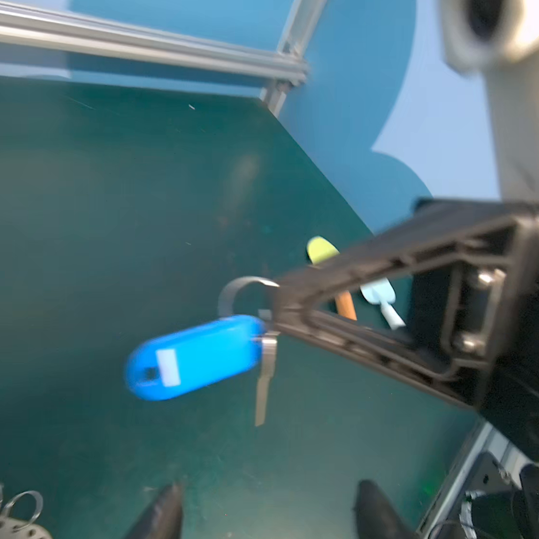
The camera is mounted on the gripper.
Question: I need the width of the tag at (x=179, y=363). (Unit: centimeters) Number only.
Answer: 1.9

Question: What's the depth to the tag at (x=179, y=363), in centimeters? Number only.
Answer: 10.6

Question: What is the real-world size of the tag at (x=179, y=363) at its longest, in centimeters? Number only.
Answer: 4.5

